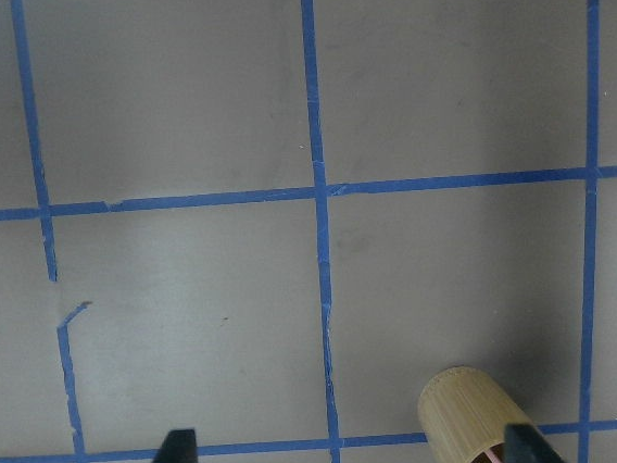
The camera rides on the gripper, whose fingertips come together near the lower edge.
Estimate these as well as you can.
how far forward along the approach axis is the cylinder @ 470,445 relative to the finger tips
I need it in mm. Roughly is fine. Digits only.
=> 187
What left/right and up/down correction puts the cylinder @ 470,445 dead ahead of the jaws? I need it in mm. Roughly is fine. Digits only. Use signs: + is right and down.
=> +101, +93
